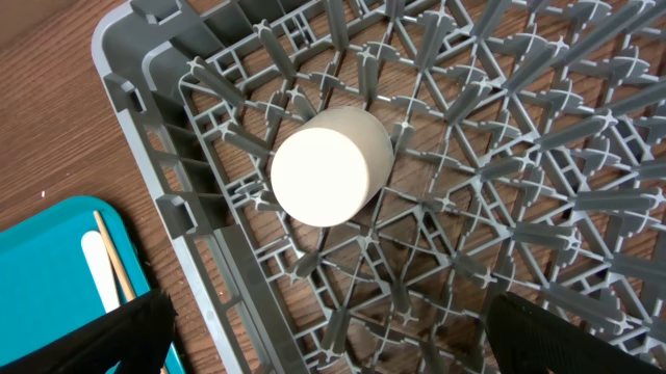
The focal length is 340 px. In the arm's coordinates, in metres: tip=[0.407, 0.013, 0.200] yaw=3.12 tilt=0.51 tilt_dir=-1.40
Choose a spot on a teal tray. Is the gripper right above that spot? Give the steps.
Teal tray: at (49, 296)
Where the gripper would land: (355, 241)
Error right in the image ≈ -0.304 m
Error up in the image ≈ -0.062 m
Image right, in the arm's axes = (cos(yaw), sin(yaw)) = (cos(3.12), sin(3.12)) = (-1.000, 0.022)
Image up, in the arm's axes = (-sin(yaw), cos(yaw)) = (-0.022, -1.000)
Move = error right × image right + error up × image up = -0.304 × (-1.000, 0.022) + (-0.062) × (-0.022, -1.000) = (0.305, 0.055) m
Target = tip + move = (0.407, 0.013) + (0.305, 0.055) = (0.712, 0.068) m
Length of the move = √(0.305² + 0.055²) = 0.310 m
Lined up (within 0.02 m)? 0.310 ≥ 0.02, so no
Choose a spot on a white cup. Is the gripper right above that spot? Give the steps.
White cup: at (334, 159)
Where the gripper would land: (355, 241)
Error right in the image ≈ -0.007 m
Error up in the image ≈ 0.055 m
Image right, in the arm's axes = (cos(yaw), sin(yaw)) = (cos(3.12), sin(3.12)) = (-1.000, 0.022)
Image up, in the arm's axes = (-sin(yaw), cos(yaw)) = (-0.022, -1.000)
Move = error right × image right + error up × image up = -0.007 × (-1.000, 0.022) + 0.055 × (-0.022, -1.000) = (0.006, -0.055) m
Target = tip + move = (0.407, 0.013) + (0.006, -0.055) = (0.413, -0.042) m
Length of the move = √(0.006² + (-0.055)²) = 0.055 m
Lined up (within 0.02 m)? 0.055 ≥ 0.02, so no
